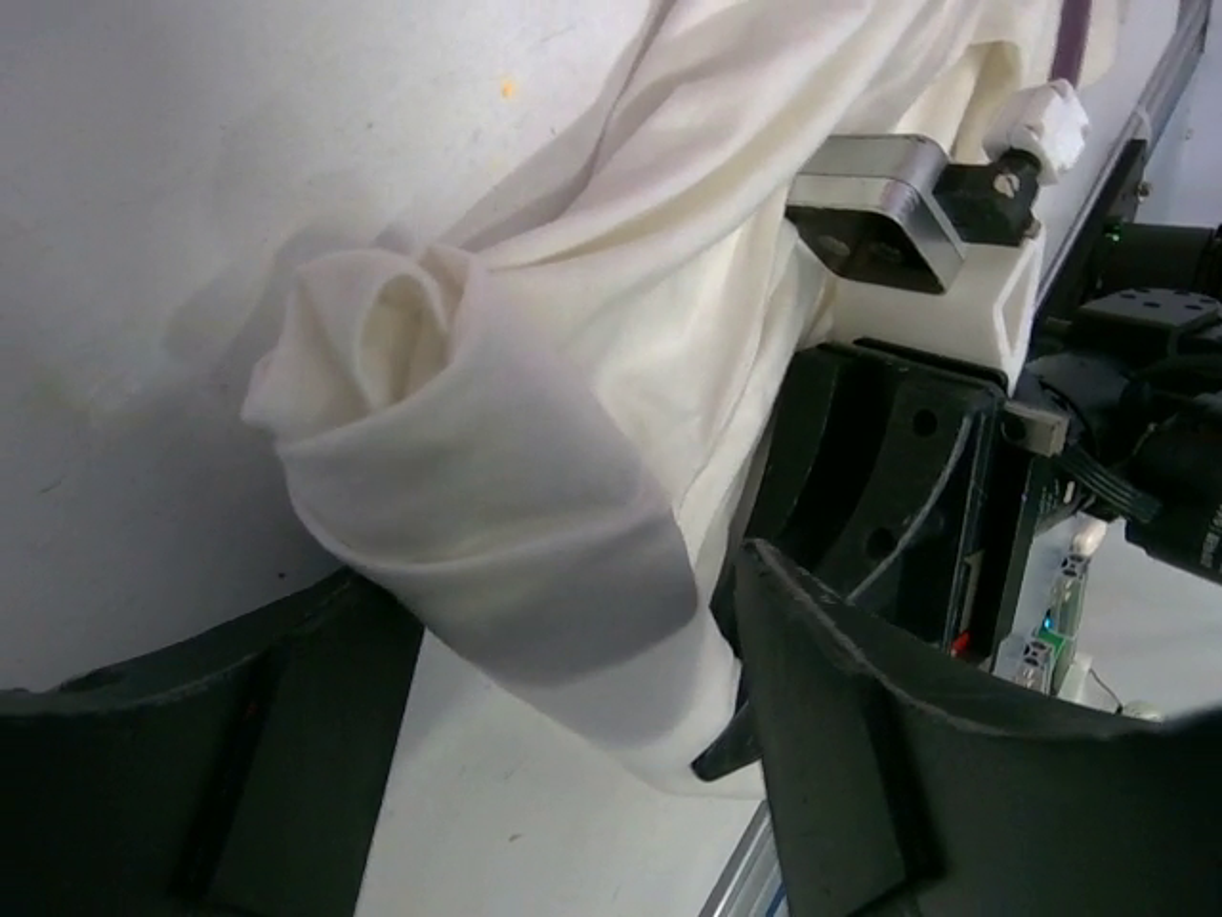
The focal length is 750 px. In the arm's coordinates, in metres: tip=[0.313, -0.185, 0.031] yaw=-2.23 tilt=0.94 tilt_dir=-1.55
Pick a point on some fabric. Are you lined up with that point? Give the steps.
Fabric: pixel (516, 425)
Spot straight below the gripper: (578, 552)
Gap right in the image ≈ -0.026 m
Gap up in the image ≈ 0.035 m
Image right, in the arm's axes = (cos(yaw), sin(yaw)) = (cos(-2.23), sin(-2.23)) = (-0.612, -0.790)
Image up, in the arm's axes = (-sin(yaw), cos(yaw)) = (0.790, -0.612)
Move = gap right × image right + gap up × image up = -0.026 × (-0.612, -0.790) + 0.035 × (0.790, -0.612) = (0.044, -0.001) m
Target = tip + move = (0.313, -0.185) + (0.044, -0.001) = (0.357, -0.186) m
Length of the move = √(0.044² + (-0.001)²) = 0.044 m
Lined up (within 0.02 m)? 0.044 ≥ 0.02, so no
